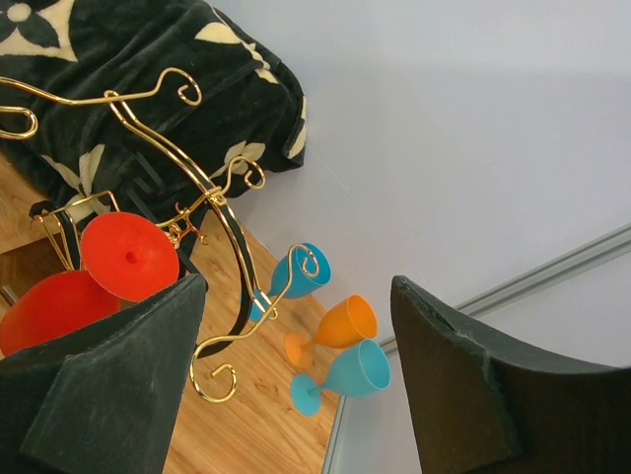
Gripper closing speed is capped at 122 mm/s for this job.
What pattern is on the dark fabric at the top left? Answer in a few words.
Cream-coloured flowers or petals
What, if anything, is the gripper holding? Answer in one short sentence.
The gripper isn't holding anything.
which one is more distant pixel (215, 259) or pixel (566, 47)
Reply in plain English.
Pixel (215, 259) lies farther out.
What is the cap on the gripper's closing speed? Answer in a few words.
122 mm/s
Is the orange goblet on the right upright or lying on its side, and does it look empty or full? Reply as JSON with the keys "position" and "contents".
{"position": "upright", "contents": "empty"}
